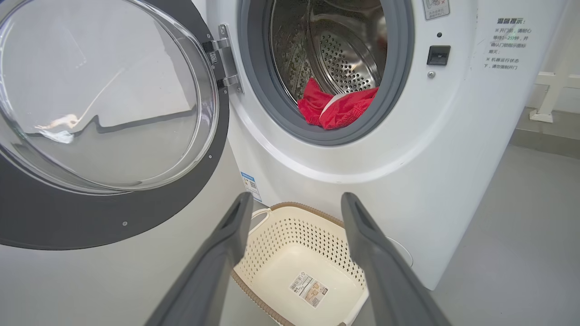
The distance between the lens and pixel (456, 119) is 26.9 cm.
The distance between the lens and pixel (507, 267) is 50.4 cm.
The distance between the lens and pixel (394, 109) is 33.1 cm.
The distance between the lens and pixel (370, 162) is 40.7 cm.
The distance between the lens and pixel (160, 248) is 71.2 cm.
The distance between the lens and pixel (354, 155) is 42.6 cm.
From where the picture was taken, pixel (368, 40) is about 58.3 cm away.
